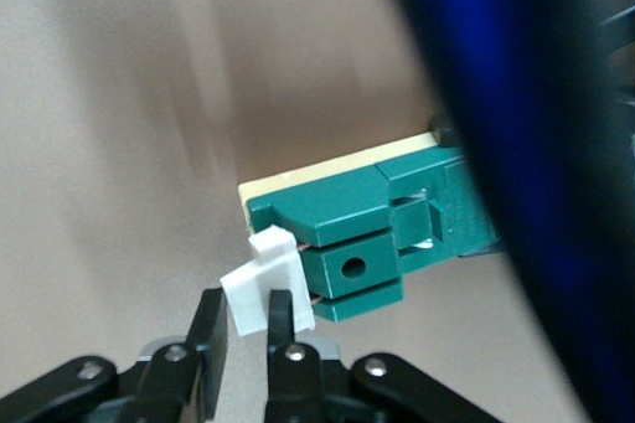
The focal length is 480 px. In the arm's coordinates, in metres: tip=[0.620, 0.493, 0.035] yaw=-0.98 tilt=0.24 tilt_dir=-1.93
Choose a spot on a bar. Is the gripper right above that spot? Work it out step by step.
Bar: at (270, 283)
Going straight down, the gripper lands at: (246, 323)
Offset right in the picture ≈ 0.009 m
Offset up in the picture ≈ 0.017 m
Picture right, in the arm's axes = (cos(yaw), sin(yaw)) = (cos(-0.98), sin(-0.98)) = (0.557, -0.830)
Picture up, in the arm's axes = (-sin(yaw), cos(yaw)) = (0.830, 0.557)
Move = offset right × picture right + offset up × picture up = 0.009 × (0.557, -0.830) + 0.017 × (0.830, 0.557) = (0.019, 0.002) m
Target = tip + move = (0.620, 0.493) + (0.019, 0.002) = (0.639, 0.495) m
Length of the move = √(0.019² + 0.002²) = 0.019 m
Lined up (within 0.02 m)? 0.019 < 0.02, so yes
